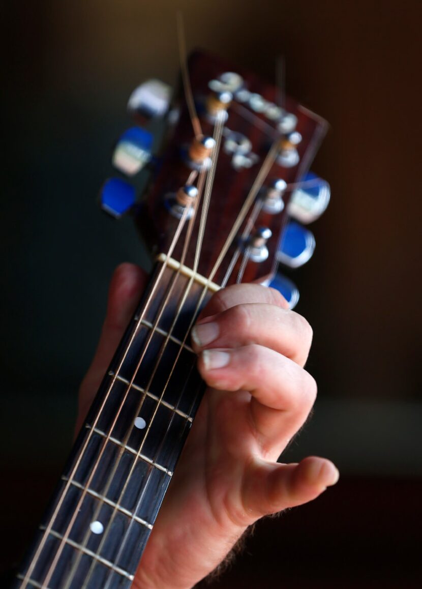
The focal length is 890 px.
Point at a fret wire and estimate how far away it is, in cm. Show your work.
Location: (88, 552)
Edge pixels: (40, 525), (133, 578)
Apparent size = √((133 − 40)² + (578 − 525)²) = 107 px
Real size ≈ 4.7 cm
Distance from the camera = focal length × real size / apparent size = 890 × 4.7 / 107 = 39.1 cm
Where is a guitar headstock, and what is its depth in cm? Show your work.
Location: (219, 170)
Edge pixels: (213, 282), (222, 60)
Apparent size = √((222 − 213)² + (282 − 60)²) = 222 px
Real size ≈ 12.5 cm
Distance from the camera = focal length × real size / apparent size = 890 × 12.5 / 222 = 50.1 cm
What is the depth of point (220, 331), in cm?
40.9
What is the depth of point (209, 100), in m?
0.510
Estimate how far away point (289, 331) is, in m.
0.418
